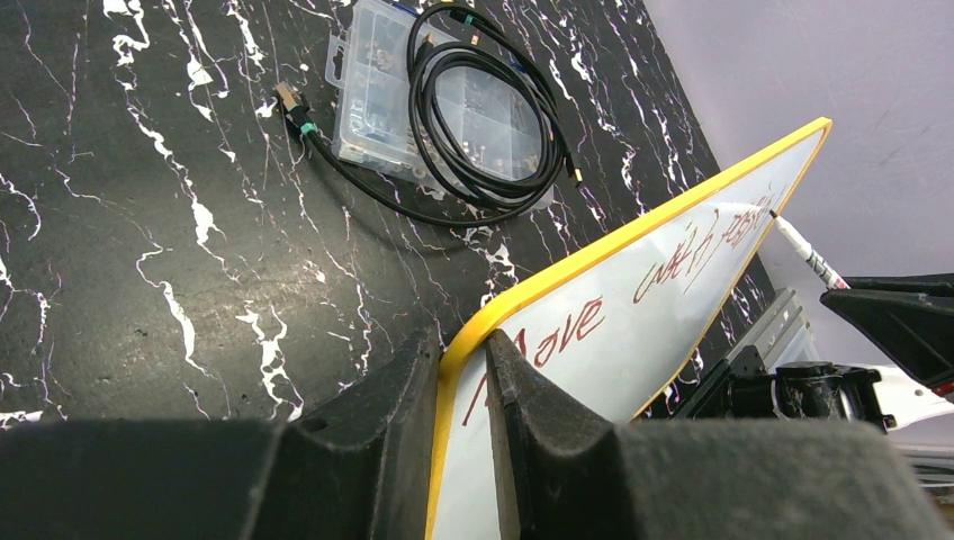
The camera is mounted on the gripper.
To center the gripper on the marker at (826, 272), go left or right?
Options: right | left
right
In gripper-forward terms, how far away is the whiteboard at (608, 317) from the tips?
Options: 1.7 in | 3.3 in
1.7 in
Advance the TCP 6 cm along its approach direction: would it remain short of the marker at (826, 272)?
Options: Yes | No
Yes
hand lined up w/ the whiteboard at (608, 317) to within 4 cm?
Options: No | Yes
No
